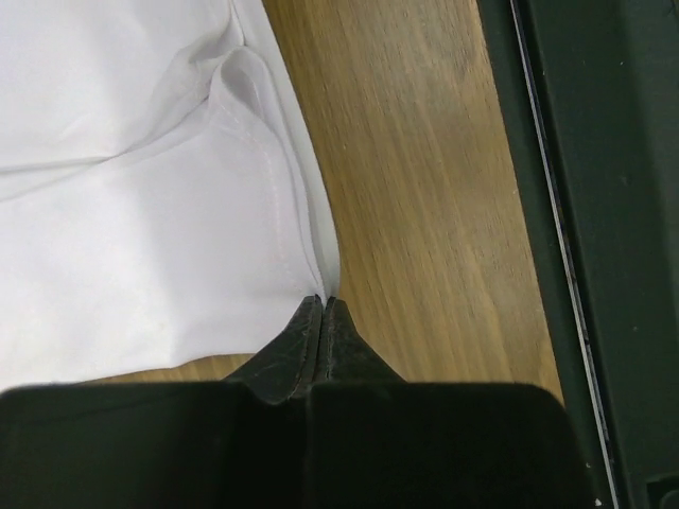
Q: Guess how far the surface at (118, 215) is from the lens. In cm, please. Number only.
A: 20.8
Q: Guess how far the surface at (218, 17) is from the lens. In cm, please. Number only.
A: 19.0
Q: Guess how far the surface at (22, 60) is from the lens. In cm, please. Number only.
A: 20.2
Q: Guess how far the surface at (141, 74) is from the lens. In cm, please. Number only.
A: 19.7
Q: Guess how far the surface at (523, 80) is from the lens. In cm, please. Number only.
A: 19.8
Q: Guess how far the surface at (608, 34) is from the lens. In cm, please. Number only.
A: 19.2
